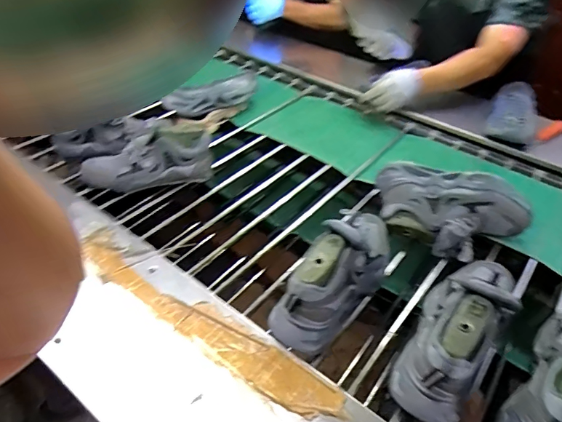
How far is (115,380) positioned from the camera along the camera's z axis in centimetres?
57.9

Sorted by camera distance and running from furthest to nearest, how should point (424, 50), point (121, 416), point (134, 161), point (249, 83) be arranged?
point (424, 50), point (249, 83), point (134, 161), point (121, 416)

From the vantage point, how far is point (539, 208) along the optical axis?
3.024 ft

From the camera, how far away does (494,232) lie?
2.753 ft

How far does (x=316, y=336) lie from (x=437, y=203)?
40.3 cm

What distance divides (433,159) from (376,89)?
24.6cm

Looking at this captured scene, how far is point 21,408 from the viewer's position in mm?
1178

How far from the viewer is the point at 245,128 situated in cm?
110.5

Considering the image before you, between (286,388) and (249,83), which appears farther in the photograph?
(249,83)

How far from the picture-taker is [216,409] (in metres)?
0.556

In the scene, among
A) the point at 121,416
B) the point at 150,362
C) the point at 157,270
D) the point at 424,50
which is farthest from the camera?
the point at 424,50

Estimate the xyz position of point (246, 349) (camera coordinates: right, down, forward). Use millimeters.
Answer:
(-51, 207, 616)

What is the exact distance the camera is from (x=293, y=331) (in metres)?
0.620

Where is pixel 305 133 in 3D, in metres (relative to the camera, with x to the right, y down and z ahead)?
(0.070, -0.219, 1.161)

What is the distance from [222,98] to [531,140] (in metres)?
0.833

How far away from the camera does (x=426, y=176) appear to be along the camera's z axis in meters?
0.863

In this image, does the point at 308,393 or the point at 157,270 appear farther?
the point at 157,270

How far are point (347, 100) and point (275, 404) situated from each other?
0.959m

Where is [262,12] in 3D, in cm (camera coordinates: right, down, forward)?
(-6.4, -70.5, 145.7)

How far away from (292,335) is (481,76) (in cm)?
97.2

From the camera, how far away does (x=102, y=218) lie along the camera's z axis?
812 millimetres

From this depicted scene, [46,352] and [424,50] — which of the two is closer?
[46,352]

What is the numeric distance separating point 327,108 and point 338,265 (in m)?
0.727
